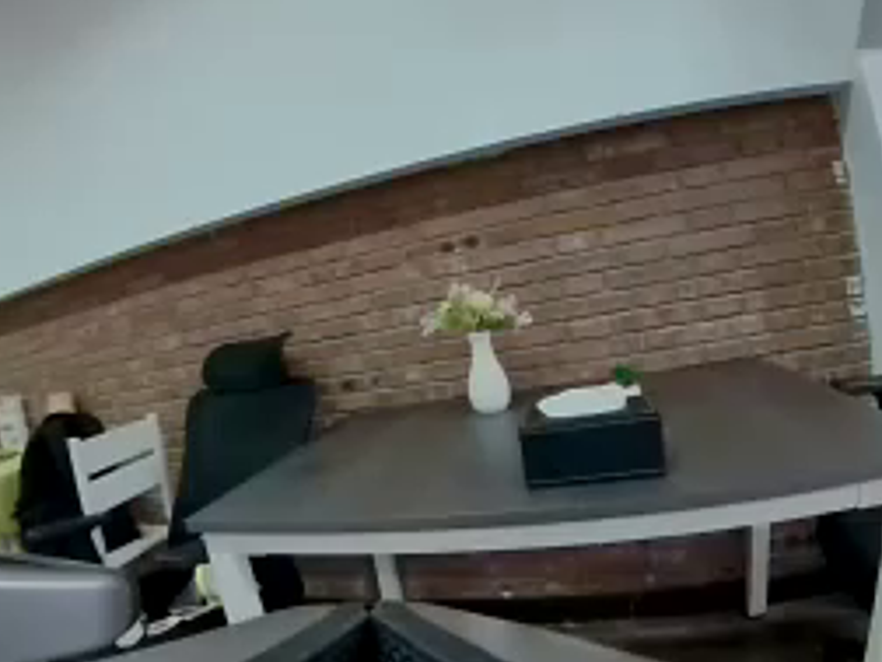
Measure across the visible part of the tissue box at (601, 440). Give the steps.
Actual span ~ 20.2 cm
Edges: (523, 448), (662, 435)
Apparent span = sqrt((662 - 523)**2 + (448 - 435)**2) = 140 px
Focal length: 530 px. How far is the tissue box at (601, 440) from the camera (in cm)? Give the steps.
Depth = focal length * actual span / apparent span = 530 * 20.2 / 140 = 76.5 cm
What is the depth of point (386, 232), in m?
1.52
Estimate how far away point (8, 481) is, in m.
1.50
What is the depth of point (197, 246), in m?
1.71
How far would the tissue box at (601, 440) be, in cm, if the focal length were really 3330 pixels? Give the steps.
Depth = focal length * actual span / apparent span = 3330 * 20.2 / 140 = 480.5 cm
